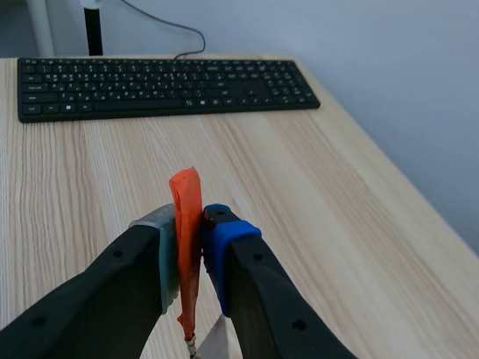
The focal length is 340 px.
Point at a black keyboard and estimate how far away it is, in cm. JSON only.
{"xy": [60, 89], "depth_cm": 42.3}
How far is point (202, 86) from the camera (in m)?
0.491
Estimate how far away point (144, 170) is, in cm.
38.7
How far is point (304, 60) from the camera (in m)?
0.628
